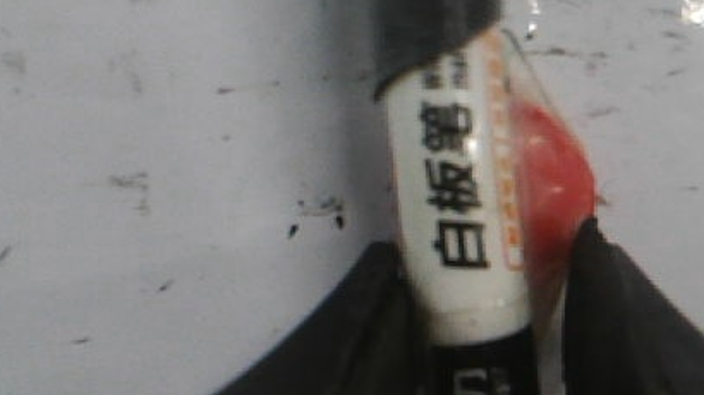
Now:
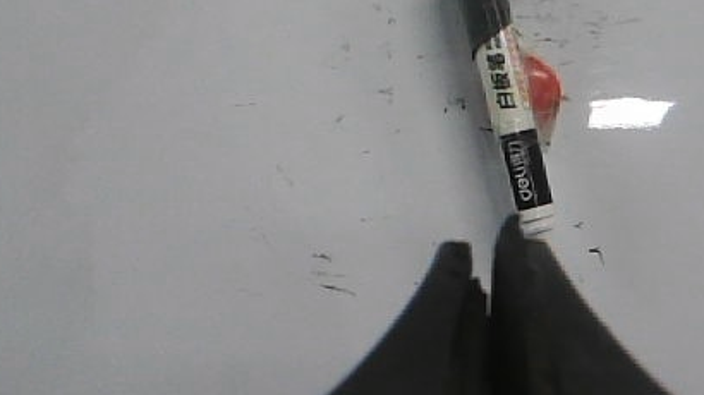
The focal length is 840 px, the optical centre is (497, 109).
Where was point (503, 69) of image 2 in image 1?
[453, 166]
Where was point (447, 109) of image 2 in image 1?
[294, 230]
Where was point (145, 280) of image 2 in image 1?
out of view
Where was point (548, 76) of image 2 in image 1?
[563, 160]
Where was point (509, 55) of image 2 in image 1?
[469, 125]
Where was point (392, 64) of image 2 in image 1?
[145, 109]
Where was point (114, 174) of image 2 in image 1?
out of view
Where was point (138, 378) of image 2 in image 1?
out of view
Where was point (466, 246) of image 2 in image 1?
on the gripper
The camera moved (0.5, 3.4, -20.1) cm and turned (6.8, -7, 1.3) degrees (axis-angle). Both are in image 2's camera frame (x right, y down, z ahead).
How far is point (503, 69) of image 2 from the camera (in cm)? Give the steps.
In image 1: (453, 166)
Lens distortion: small
With the camera's turn undone = (453, 166) rotated by (-6.8, 7, -1.3) degrees = (558, 268)
Disparity in y = 268 - 69 = 199 px
Pixels from centre = 268 - 109 = 159 px
Depth = (focal length × move down - pixels from centre × move ahead) / disparity = (840 × 3.4 - 159 × (-20.1)) / 199 = (2856 - (-3195.9)) / 199 = 6051.9 / 199 = 30.4 cm
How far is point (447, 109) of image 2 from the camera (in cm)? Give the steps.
In image 1: (294, 230)
Lens distortion: small
With the camera's turn undone = (294, 230) rotated by (-6.8, 7, -1.3) degrees = (400, 334)
Disparity in y = 334 - 109 = 225 px
Pixels from centre = 334 - 109 = 225 px
Depth = (focal length × move down - pixels from centre × move ahead) / disparity = (840 × 3.4 - 225 × (-20.1)) / 225 = (2856 - (-4522.5)) / 225 = 7378.5 / 225 = 32.8 cm
